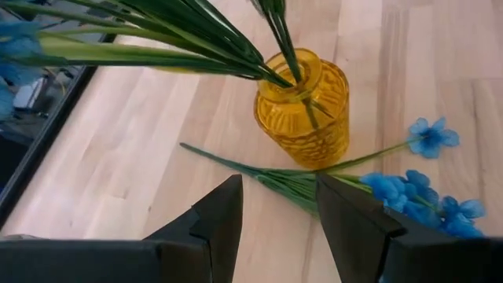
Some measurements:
How far must the arm move sideways so the gripper is aligned with the yellow vase at (315, 142)? Roughly is fine.
Right by 0.04m
How far away along the pointing direction is the yellow vase at (315, 142) from the gripper fingertips? Roughly is fine.
About 0.08m
